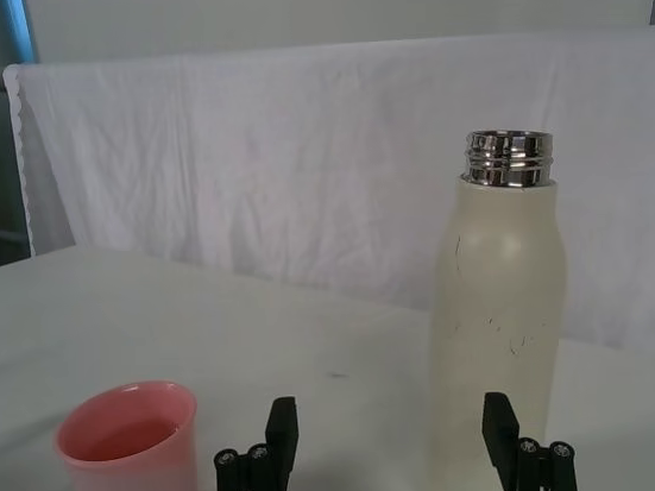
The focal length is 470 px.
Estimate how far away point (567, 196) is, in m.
0.511
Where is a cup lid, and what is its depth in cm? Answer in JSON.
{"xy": [132, 466], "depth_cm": 21.9}
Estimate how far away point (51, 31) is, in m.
1.067
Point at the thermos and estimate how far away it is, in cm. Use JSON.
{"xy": [499, 323], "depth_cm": 21.8}
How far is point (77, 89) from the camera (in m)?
0.795
